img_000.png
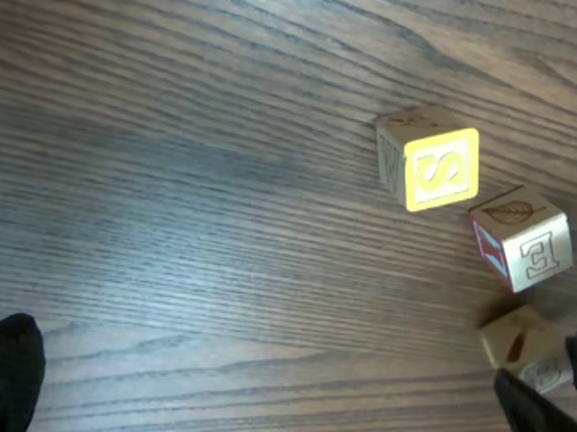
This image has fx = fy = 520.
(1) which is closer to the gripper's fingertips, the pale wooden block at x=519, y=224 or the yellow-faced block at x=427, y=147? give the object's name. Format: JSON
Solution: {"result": "yellow-faced block"}
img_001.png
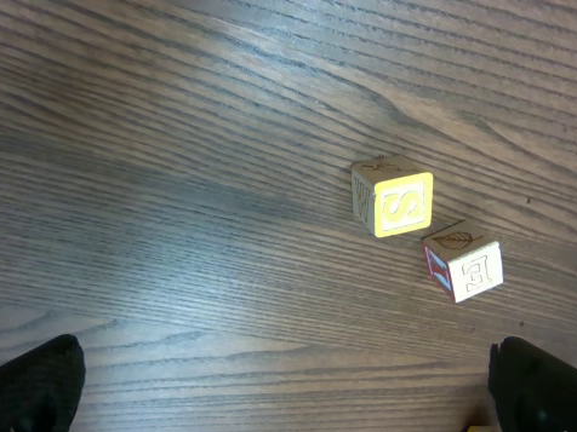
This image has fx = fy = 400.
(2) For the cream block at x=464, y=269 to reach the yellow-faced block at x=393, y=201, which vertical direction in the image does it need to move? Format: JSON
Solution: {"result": "up"}
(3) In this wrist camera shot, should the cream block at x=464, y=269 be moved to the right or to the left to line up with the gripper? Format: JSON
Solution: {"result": "left"}
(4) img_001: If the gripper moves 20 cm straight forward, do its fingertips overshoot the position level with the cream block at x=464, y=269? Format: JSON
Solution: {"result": true}
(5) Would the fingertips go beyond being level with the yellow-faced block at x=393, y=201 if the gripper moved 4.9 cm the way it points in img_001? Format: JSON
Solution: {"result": false}
